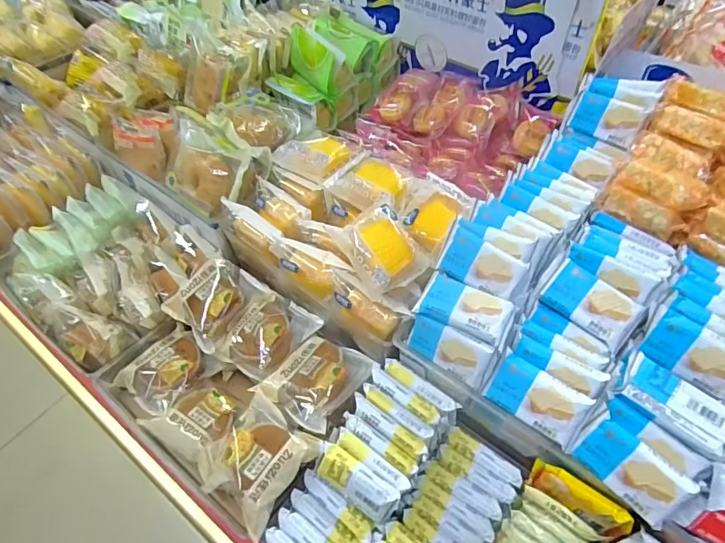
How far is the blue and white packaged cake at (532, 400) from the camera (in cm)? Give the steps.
Edge pixels: (493, 374), (582, 427)
Physical size ≈ 10.4 cm
Size in pixels = √((582 - 493)² + (427 - 374)²) = 104 px
Focal length ≈ 470 px
Distance from the camera = focal length · physical size / size in pixels = 470 · 10.4 / 104 = 47.0 cm
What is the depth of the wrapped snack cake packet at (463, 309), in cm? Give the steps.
Edge pixels: (423, 291), (508, 326)
Physical size ≈ 9.8 cm
Size in pixels = √((508 - 423)² + (326 - 291)²) = 92 px
Distance from the camera = focal length · physical size / size in pixels = 470 · 9.8 / 92 = 50.1 cm
